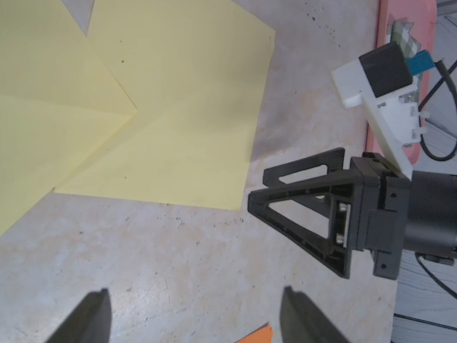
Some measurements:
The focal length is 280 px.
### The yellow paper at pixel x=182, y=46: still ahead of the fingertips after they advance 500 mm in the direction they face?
no

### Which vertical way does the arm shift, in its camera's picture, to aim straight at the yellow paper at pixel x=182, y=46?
up

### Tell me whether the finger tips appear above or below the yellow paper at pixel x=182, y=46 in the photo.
below

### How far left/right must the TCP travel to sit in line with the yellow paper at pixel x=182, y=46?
left: 4 mm

